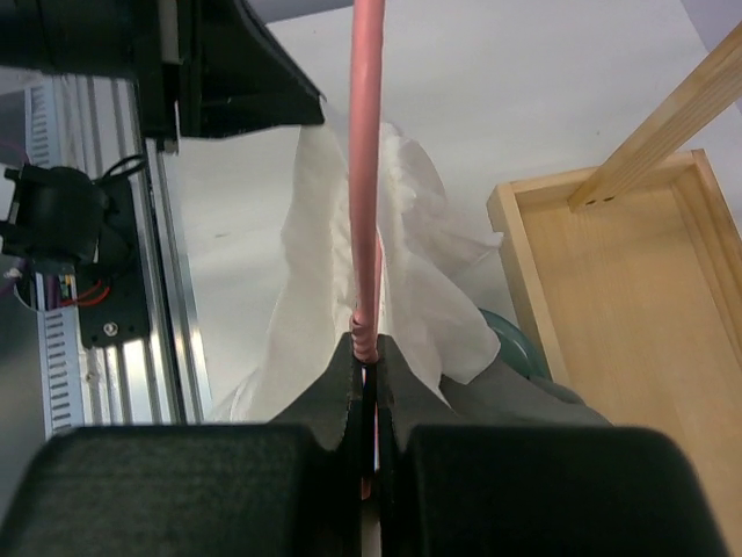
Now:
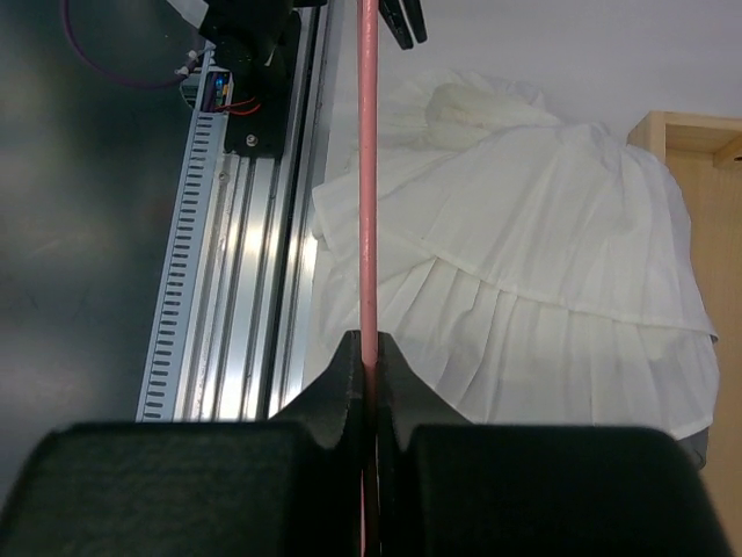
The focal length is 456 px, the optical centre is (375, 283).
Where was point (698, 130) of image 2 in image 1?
[545, 189]
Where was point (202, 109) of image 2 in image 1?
[47, 308]
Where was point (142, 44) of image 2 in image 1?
out of view
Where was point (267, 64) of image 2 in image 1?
[95, 260]
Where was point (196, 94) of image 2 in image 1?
[36, 292]
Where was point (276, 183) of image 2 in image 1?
[152, 365]
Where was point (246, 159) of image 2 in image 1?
[111, 349]
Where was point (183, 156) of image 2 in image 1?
[40, 368]
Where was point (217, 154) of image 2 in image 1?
[77, 355]
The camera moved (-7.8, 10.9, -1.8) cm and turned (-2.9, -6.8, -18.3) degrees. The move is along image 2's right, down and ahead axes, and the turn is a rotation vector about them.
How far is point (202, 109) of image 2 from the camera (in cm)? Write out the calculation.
Match in image 1: (47, 308)
Lens distortion: small
Corrected for the turn = (47, 308) rotated by (2.9, 6.8, 18.3) degrees = (133, 195)
Parallax in y = 195 - 109 = 86 px
Pixels from centre = 195 - 283 = -88 px
Depth = (focal length * move down - pixels from centre * move ahead) / parallax = (456 * 10.9 - (-88) * (-1.8)) / 86 = (4970.4 - 158.4) / 86 = 4812 / 86 = 56.0 cm
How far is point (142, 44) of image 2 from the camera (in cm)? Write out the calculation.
Match in image 1: out of view, so can't triangulate
Estimated depth ~ 57.9 cm
